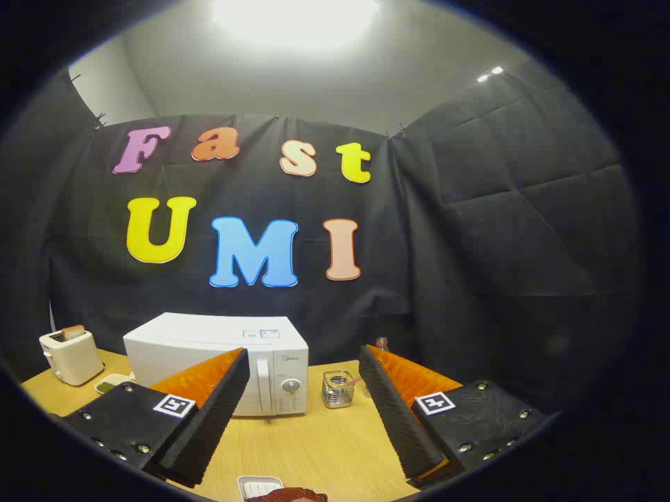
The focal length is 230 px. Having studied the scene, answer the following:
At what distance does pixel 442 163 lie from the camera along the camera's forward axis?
821 millimetres

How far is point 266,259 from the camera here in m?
0.856

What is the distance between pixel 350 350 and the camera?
856 millimetres

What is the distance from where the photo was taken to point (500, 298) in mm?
553

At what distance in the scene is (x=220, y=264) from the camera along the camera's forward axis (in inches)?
30.86

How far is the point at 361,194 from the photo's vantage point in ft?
3.527

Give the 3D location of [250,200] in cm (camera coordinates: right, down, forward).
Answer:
(-34.4, -24.3, 87.6)

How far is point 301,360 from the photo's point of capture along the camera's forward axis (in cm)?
39.0

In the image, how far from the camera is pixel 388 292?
37.07 inches

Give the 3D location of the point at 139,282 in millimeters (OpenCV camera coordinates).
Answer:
(-744, 131, 636)

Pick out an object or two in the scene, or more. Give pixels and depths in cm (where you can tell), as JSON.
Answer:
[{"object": "wall", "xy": [481, 230], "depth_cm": 64.7}, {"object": "light wooden tabletop", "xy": [307, 446]}, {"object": "white microwave", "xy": [212, 337], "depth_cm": 39.0}, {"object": "small glass jar", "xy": [337, 389]}, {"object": "cream toaster", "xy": [71, 357]}, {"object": "bright ceiling light", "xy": [294, 15]}]

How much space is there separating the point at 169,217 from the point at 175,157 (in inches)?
13.83

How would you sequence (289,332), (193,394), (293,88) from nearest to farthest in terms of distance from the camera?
(193,394) < (289,332) < (293,88)

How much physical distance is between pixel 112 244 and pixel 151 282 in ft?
0.896

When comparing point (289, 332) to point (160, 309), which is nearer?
point (289, 332)

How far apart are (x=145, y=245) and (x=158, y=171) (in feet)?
1.291

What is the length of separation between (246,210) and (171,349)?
2.261ft

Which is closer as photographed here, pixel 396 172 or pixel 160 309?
pixel 160 309
